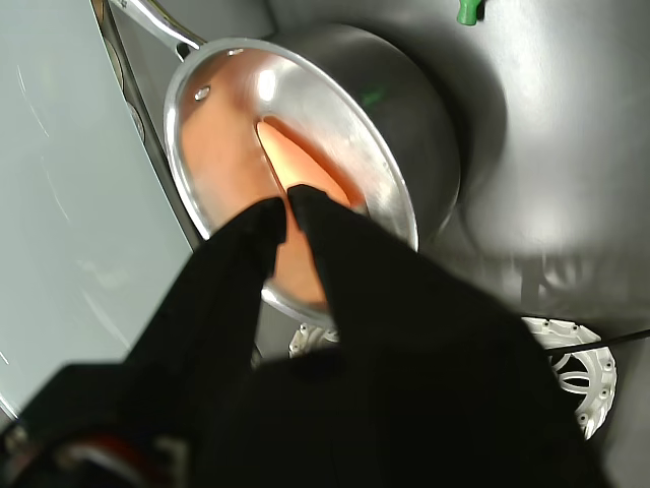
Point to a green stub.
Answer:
[467, 11]

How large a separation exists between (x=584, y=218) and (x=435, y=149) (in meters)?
0.117

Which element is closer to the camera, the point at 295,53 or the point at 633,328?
the point at 295,53

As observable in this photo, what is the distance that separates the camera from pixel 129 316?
53.3 cm

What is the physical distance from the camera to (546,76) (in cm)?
21.4

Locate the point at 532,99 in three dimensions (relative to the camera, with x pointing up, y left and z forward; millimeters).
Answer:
(91, -134, 228)

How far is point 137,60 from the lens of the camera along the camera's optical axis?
0.452m

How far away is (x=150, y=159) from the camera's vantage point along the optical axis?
0.539 metres

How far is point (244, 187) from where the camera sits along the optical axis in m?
0.384

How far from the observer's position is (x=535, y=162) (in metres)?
0.252

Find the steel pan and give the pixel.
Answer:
(391, 188)

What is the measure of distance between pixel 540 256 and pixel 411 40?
0.179 meters

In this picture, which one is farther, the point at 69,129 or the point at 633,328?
the point at 69,129

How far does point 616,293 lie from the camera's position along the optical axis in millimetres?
255

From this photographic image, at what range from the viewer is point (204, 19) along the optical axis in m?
0.356

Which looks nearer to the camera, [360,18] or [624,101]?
[624,101]

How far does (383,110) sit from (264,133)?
0.181 metres

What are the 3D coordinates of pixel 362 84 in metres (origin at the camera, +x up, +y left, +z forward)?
(0.082, -0.024, 0.208)

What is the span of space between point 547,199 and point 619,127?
78 millimetres
